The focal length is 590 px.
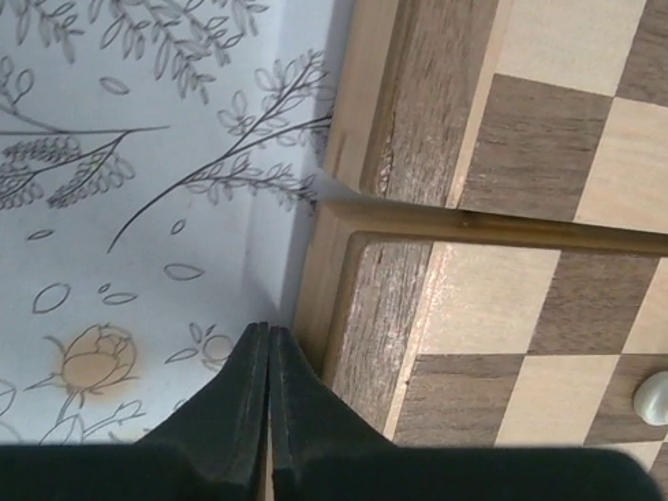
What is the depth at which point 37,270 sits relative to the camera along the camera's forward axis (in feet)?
0.412

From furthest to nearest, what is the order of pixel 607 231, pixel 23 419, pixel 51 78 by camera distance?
pixel 607 231 → pixel 23 419 → pixel 51 78

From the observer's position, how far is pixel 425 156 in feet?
0.400

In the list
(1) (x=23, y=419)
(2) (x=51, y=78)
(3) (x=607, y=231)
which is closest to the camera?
(2) (x=51, y=78)

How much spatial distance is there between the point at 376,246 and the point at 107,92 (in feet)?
0.211

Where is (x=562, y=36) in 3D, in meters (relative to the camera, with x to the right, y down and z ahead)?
(0.046, -0.043, 0.124)

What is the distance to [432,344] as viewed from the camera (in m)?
0.138

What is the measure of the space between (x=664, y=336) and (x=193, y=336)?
12.4 cm

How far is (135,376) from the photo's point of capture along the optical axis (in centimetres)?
14.3

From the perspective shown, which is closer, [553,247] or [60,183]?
[60,183]

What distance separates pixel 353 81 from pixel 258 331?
5.9 centimetres

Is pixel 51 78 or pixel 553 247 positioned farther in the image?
pixel 553 247

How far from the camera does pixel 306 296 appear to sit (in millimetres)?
145

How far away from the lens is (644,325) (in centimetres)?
15.9

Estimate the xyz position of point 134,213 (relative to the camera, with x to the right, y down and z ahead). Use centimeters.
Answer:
(-4.5, -0.8, 12.9)

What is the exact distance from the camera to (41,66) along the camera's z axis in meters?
0.112

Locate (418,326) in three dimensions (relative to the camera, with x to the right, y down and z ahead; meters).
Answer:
(0.019, 0.017, 0.135)

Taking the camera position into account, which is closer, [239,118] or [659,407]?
[239,118]

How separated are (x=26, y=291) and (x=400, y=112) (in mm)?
90

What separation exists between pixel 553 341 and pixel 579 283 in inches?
0.63

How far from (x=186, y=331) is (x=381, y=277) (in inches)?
2.03

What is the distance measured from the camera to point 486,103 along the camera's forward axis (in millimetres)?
122

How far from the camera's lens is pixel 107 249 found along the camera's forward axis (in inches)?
5.09
